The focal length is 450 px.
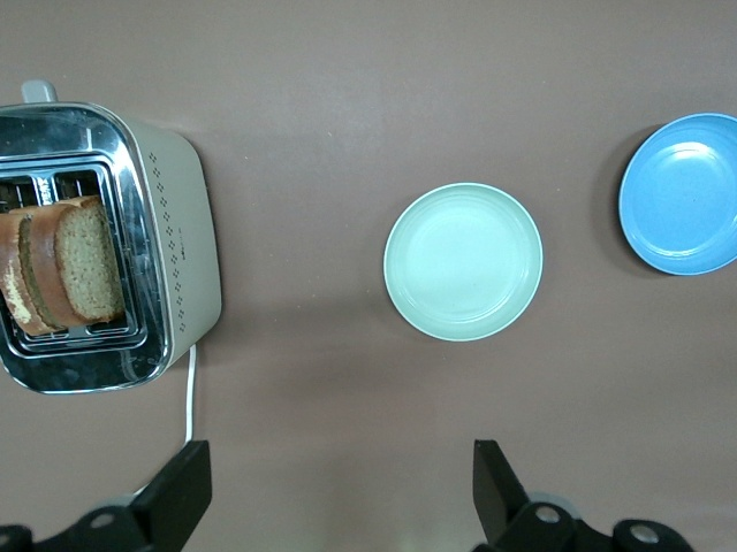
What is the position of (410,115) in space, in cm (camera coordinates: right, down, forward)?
(4.6, -20.0, 53.8)

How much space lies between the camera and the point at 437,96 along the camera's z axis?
536mm

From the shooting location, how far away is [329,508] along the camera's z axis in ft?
2.07

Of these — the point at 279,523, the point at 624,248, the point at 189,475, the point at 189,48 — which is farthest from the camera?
the point at 279,523

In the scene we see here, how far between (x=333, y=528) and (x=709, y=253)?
0.63 metres

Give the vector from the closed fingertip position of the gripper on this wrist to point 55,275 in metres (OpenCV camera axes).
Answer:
(-0.234, -0.067, 0.177)

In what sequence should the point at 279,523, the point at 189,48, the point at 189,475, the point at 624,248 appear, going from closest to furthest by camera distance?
the point at 189,475, the point at 189,48, the point at 624,248, the point at 279,523

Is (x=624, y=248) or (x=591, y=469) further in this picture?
(x=591, y=469)

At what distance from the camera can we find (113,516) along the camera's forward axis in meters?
0.10

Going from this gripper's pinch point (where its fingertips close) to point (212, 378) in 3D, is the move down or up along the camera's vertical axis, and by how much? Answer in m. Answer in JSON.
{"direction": "down", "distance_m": 0.067}

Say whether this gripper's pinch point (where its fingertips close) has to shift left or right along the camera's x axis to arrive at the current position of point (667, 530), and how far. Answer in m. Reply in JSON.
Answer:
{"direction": "right", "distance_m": 0.074}

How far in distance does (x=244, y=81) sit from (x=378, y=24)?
17.0 cm

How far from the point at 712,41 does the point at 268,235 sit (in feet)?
1.93

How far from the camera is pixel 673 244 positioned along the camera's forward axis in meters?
0.57

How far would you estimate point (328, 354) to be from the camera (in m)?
0.59

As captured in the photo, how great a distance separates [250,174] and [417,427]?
400 mm

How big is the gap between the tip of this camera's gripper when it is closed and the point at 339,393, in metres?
0.45

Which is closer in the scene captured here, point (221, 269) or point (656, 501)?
point (221, 269)

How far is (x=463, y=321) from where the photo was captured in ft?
1.91

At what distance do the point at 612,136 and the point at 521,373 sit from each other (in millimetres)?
326

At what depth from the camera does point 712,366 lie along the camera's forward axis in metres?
0.61

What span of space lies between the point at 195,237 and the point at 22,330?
6.76 inches

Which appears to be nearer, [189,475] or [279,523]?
[189,475]

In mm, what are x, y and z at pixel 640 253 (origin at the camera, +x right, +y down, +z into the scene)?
(339, -35, 559)

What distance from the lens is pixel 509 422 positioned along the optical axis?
0.62m

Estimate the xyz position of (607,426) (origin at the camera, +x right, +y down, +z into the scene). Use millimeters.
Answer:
(333, 205, 626)

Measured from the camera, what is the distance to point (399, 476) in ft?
2.06
